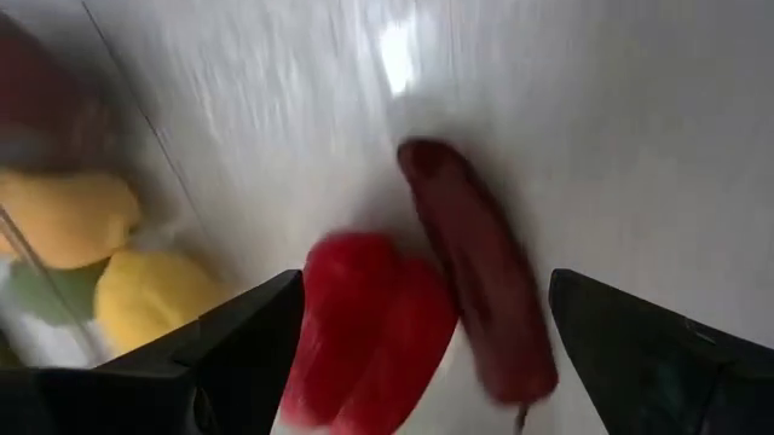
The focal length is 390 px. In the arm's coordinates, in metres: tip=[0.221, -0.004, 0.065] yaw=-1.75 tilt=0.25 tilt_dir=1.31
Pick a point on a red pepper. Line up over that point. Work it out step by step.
Red pepper: at (363, 326)
Going straight down, the gripper lands at: (446, 236)
Error right in the picture: about -0.023 m
Error up in the picture: about -0.024 m
Picture right, in the arm's axes = (cos(yaw), sin(yaw)) = (cos(-1.75), sin(-1.75)) = (-0.178, -0.984)
Picture up, in the arm's axes = (-sin(yaw), cos(yaw)) = (0.984, -0.178)
Move = error right * picture right + error up * picture up = -0.023 * (-0.178, -0.984) + (-0.024) * (0.984, -0.178) = (-0.020, 0.027) m
Target = tip + move = (0.221, -0.004) + (-0.020, 0.027) = (0.201, 0.023) m
Distance to move = sqrt((-0.020)^2 + 0.027^2) = 0.034 m
Lined up already (within 0.02 m)? 0.034 >= 0.02, so no
